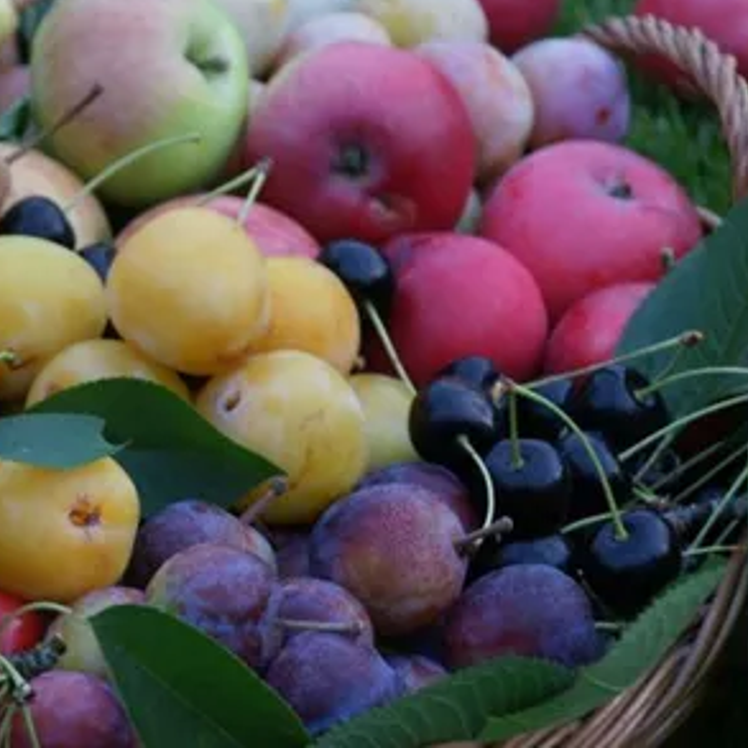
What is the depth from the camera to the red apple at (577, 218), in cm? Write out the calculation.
Edge pixels: (547, 310), (686, 192)
True size across the line of sight ≈ 5.5 cm
Apparent size = sqrt((686 - 547)^2 + (310 - 192)^2) = 182 px
Focal length ≈ 2510 px
Distance = focal length * true size / apparent size = 2510 * 5.5 / 182 = 75.9 cm
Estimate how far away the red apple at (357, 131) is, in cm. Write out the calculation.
Edge pixels: (240, 142), (475, 142)
True size across the line of sight ≈ 7.2 cm
Apparent size = 475 - 240 = 235 px
Distance = focal length * true size / apparent size = 2510 * 7.2 / 235 = 76.9 cm
